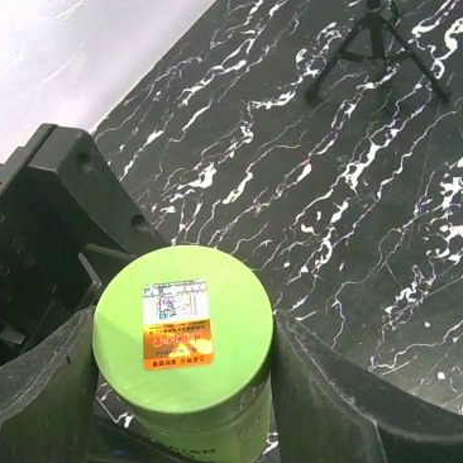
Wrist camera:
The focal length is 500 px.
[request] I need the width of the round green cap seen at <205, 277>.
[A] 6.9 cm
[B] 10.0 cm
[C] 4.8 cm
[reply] C
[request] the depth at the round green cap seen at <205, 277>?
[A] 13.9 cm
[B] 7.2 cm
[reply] A
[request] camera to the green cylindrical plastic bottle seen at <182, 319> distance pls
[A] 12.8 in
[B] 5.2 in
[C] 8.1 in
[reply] B
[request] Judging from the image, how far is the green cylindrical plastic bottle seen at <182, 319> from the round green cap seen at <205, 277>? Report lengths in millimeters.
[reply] 14 mm.
